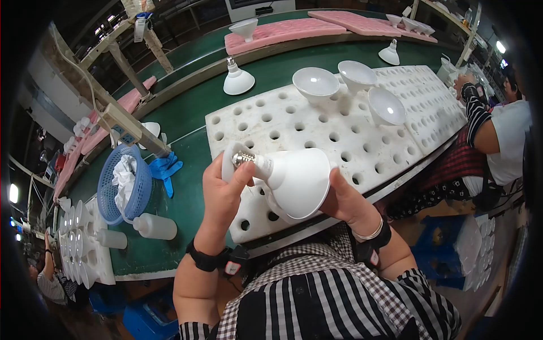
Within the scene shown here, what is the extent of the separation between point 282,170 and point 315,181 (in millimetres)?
47

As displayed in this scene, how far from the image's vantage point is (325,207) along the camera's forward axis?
0.285 metres

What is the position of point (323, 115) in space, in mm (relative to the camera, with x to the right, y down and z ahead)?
(140, -147, 443)

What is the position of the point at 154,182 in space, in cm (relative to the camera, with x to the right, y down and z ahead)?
(-38.2, 4.2, 47.2)

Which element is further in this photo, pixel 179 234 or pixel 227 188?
pixel 179 234

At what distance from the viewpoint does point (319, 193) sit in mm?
227

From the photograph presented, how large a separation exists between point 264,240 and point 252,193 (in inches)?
4.40

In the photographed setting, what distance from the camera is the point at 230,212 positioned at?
0.231 m

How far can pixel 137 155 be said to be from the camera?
393 millimetres

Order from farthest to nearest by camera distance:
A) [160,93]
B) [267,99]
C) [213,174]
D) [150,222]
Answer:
1. [160,93]
2. [267,99]
3. [150,222]
4. [213,174]

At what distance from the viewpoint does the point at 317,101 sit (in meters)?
0.442

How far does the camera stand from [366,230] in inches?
9.95

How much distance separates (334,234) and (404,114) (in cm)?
42.3

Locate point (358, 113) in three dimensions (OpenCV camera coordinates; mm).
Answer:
(245, -159, 431)

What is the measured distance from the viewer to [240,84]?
0.529 meters

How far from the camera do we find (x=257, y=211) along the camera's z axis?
372 mm

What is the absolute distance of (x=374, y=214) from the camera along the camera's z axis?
0.248m

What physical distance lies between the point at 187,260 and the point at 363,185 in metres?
0.393

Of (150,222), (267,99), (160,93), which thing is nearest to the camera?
(150,222)

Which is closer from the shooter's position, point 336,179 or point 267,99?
point 336,179

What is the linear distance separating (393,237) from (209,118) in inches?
21.61

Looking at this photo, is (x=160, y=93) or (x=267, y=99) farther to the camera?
(x=160, y=93)

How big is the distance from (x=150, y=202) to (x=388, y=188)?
70.4 cm
